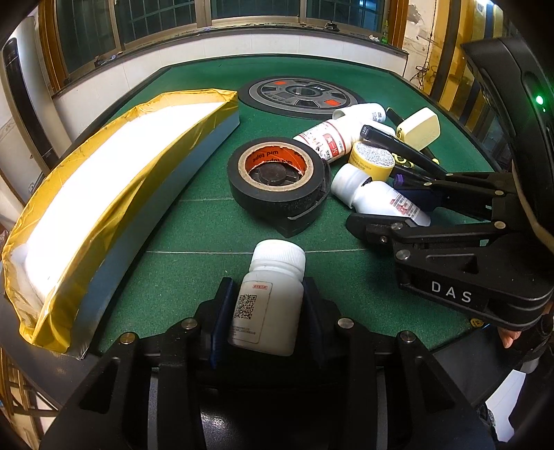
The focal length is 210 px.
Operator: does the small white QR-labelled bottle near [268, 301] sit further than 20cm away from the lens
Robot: No
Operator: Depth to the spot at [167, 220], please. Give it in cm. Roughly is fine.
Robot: 16
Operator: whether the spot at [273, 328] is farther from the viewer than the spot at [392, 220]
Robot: No
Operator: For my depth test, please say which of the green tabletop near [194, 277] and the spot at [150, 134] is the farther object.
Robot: spot at [150, 134]
